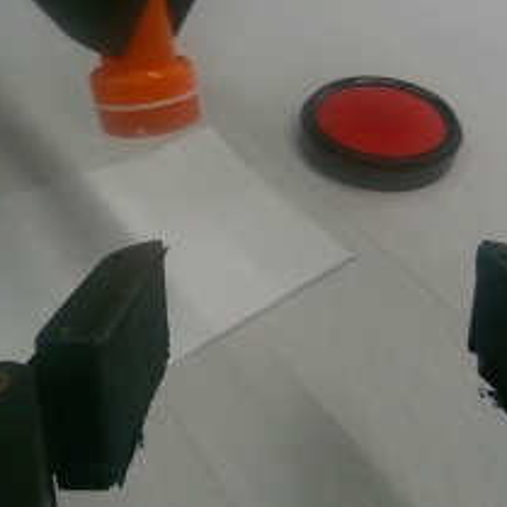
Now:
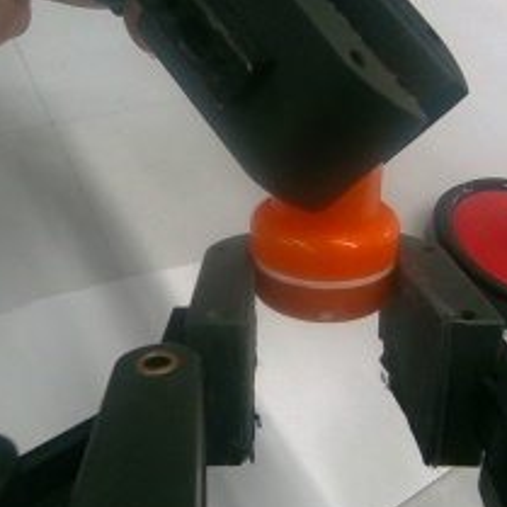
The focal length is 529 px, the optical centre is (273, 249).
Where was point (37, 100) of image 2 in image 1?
out of view
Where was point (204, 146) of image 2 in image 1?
hidden
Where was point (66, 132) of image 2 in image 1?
out of view
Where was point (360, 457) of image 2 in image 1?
[234, 281]
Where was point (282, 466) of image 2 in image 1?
[171, 293]
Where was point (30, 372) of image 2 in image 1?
out of view
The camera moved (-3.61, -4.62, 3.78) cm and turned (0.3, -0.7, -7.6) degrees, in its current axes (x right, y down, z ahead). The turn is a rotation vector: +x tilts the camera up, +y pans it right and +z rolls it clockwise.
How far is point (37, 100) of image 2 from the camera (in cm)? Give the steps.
Same point in image 1: out of view, so can't triangulate
Depth by eye: about 23.4 cm
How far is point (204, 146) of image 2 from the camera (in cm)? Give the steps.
Same point in image 1: hidden, so can't triangulate
Depth by eye: about 22.7 cm
